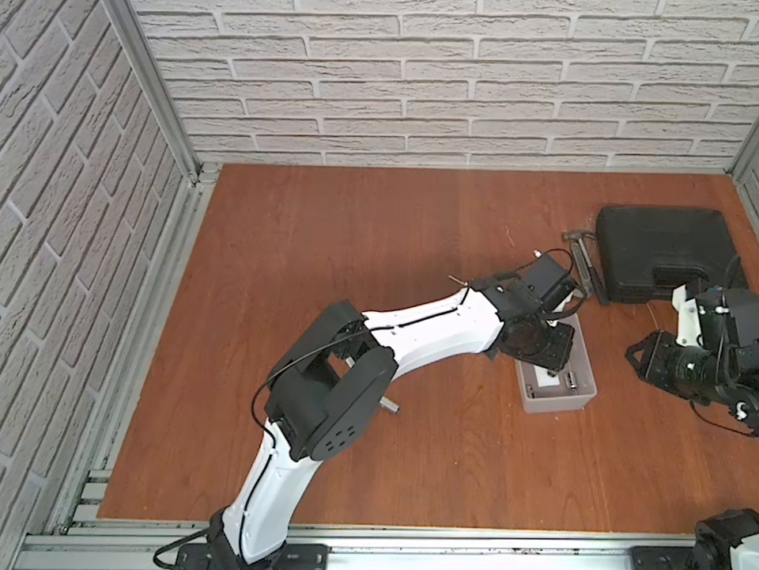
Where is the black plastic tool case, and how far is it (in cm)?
(635, 243), 105.2 cm
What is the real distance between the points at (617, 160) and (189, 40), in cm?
89.1
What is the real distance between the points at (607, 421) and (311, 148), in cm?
78.8
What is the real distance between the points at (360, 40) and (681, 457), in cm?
86.8
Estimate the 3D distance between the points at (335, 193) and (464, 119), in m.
0.31
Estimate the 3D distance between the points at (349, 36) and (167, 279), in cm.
56.3
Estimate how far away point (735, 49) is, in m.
1.05
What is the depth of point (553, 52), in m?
1.06
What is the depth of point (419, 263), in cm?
108.2
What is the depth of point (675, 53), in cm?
105.7
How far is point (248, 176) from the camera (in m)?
1.23
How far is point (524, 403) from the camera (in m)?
0.88
